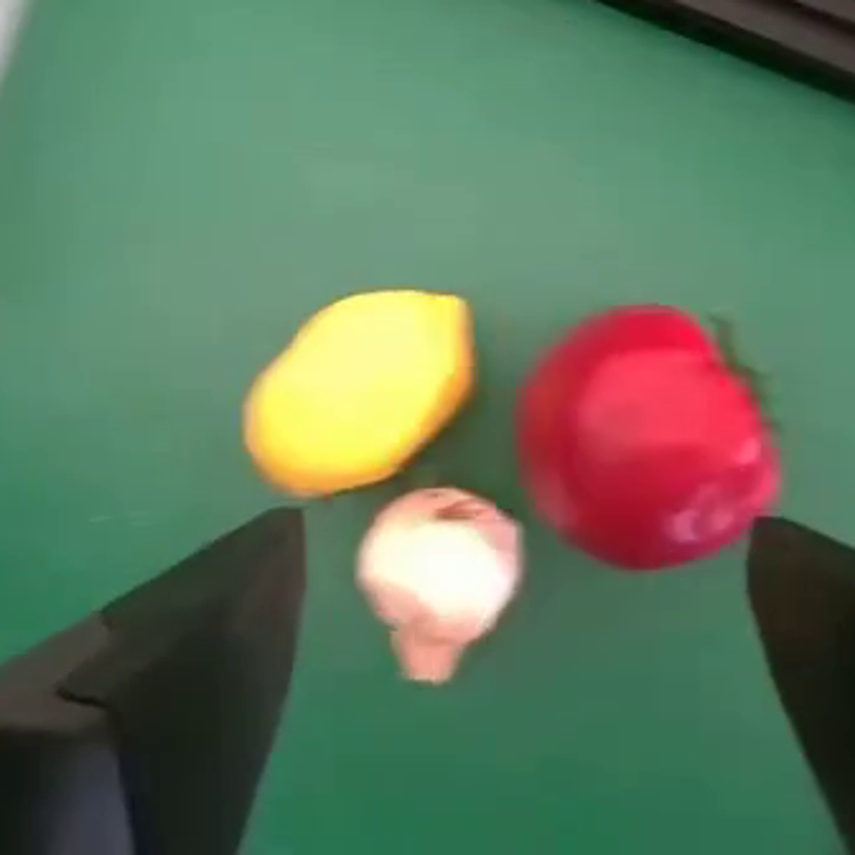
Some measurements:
Prompt: Left or right of the claw is the mushroom?
Response: Left, I think.

Prompt: How far are the fingers' ends from the lemon? No need to be exact.
Response: It's 11 cm.

Prompt: If the end effector travels 4.8 cm straight along where it's pointed, does it stop short of the mushroom? Yes or no?
Response: yes

